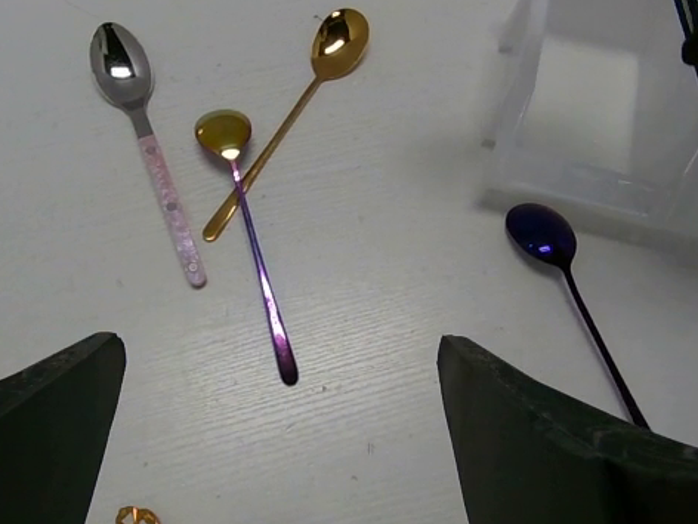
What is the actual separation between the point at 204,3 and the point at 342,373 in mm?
314

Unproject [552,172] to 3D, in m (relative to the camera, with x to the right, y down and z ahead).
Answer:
(0.129, -0.057, 0.383)

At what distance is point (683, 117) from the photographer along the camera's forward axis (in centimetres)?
38.5

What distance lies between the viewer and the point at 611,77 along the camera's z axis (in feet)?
1.533

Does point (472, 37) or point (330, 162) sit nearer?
point (330, 162)

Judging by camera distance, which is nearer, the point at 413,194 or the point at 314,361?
the point at 314,361

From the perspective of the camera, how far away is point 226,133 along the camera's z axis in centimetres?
40.0

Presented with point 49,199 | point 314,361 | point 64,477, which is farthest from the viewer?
point 49,199

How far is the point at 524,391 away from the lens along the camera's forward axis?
105 millimetres

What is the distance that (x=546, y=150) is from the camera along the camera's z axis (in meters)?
0.436

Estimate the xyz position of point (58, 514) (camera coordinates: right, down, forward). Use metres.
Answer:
(-0.057, 0.049, 0.107)

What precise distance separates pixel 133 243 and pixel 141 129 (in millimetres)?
87

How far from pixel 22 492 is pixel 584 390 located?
34.8cm

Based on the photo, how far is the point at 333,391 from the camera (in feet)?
1.167

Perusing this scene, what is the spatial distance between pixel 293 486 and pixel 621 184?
10.88 inches

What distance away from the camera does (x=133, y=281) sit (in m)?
0.369

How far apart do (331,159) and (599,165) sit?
0.634ft

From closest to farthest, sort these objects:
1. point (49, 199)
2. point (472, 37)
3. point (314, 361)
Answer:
1. point (314, 361)
2. point (49, 199)
3. point (472, 37)

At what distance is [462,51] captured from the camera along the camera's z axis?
0.466 metres

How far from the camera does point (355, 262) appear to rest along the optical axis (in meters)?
0.390

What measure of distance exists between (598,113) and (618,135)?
2.3 centimetres

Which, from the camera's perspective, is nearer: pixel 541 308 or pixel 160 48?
pixel 541 308

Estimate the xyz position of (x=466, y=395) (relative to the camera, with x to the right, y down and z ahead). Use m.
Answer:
(0.025, 0.029, 0.128)
